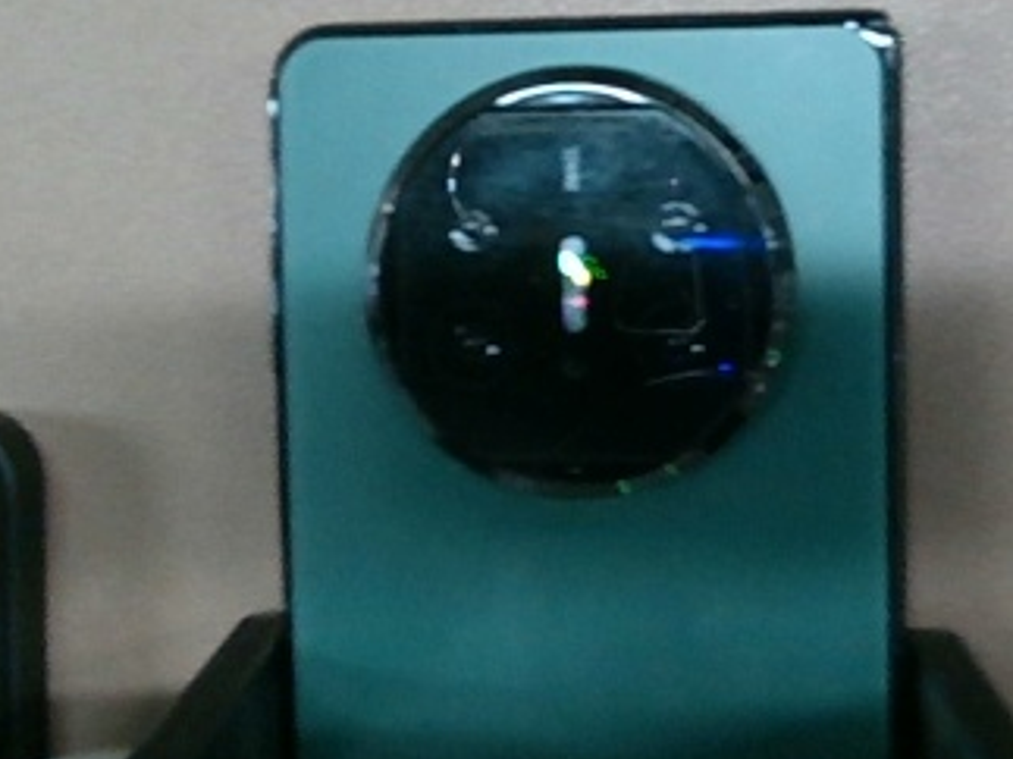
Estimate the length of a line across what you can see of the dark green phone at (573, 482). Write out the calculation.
Physical span ~ 6.6 cm
Endpoints: (285, 487), (894, 478)
Apparent span = sqrt((894 - 285)**2 + (487 - 478)**2) = 609 px
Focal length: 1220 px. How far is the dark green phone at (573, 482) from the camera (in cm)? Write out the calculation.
Distance = focal length * physical span / apparent span = 1220 * 6.6 / 609 = 13.2 cm
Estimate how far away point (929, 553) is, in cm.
14.2
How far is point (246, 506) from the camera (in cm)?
14.6
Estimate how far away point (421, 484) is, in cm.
13.2
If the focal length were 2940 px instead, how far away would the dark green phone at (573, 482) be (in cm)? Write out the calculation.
Distance = focal length * physical span / apparent span = 2940 * 6.6 / 609 = 31.9 cm
